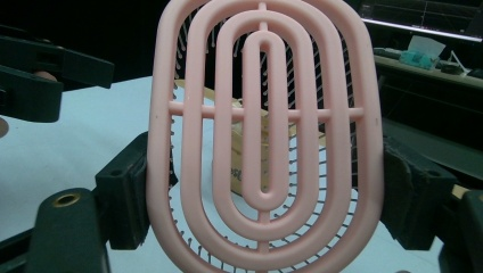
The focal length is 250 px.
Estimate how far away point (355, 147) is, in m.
0.08
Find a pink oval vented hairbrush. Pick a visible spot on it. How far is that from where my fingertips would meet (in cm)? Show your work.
Where the fingertips would meet: pixel (260, 150), depth ≈ 11.2 cm
Pink oval vented hairbrush: pixel (295, 225), depth ≈ 7.3 cm
Ahead = object depth - fingertip depth = 7.3 - 11.2 = -3.9 cm
Right of the fingertips ≈ 0.7 cm
Down from the fingertips ≈ 2.0 cm
Straight-line distance = √(ahead² + right² + down²) = √((-3.9)² + 0.7² + 2.0²) = 4.4 cm
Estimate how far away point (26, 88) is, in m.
0.12
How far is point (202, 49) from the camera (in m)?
0.08
